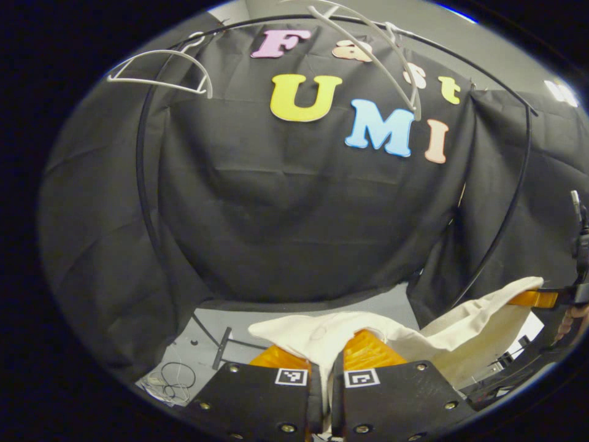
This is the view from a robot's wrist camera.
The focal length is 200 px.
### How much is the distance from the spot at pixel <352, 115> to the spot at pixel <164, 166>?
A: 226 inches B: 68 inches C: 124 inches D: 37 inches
D

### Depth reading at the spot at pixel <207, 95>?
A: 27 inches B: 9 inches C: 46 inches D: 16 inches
A

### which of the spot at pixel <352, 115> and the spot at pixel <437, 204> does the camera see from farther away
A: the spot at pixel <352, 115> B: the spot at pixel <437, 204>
B

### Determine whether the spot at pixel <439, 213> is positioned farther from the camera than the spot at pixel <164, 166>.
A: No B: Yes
B

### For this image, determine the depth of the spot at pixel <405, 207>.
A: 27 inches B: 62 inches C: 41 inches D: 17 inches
C

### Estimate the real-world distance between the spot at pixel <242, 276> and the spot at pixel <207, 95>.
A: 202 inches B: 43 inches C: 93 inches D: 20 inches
B

